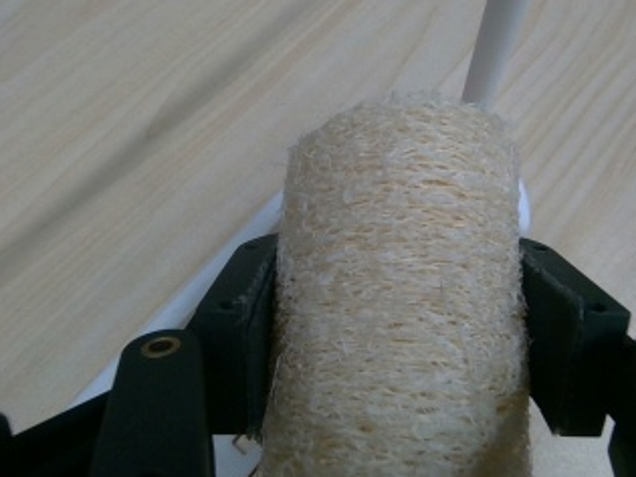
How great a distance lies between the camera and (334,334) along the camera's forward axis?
0.196 feet

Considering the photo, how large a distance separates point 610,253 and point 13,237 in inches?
7.50

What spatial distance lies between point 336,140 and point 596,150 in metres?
0.115

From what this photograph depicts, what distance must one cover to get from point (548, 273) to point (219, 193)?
4.20 inches

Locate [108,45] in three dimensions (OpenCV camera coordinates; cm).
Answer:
(-8.2, -7.6, 17.9)

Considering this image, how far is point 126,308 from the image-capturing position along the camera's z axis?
0.137 meters

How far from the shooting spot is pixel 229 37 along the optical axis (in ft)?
0.571

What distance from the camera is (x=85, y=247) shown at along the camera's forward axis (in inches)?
5.78

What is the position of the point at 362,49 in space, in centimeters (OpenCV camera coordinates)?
(1.7, -7.1, 16.5)

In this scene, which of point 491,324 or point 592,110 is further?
point 592,110

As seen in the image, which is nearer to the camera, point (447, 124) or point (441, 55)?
point (447, 124)

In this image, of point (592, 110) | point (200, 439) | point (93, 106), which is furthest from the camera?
point (93, 106)

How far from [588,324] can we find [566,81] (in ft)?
0.395

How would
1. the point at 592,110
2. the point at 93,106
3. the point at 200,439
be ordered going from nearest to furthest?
the point at 200,439 → the point at 592,110 → the point at 93,106

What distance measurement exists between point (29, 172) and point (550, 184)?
0.177 m

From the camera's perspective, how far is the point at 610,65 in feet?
0.494

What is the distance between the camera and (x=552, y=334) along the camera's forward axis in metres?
0.070

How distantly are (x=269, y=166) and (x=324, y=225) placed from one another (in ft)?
0.293

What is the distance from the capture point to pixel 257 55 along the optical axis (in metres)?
0.169

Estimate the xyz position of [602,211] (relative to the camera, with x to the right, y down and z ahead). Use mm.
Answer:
(90, -9, 131)

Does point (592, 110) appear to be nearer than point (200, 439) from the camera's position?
No

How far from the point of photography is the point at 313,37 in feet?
0.556

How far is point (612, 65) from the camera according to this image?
0.150 meters
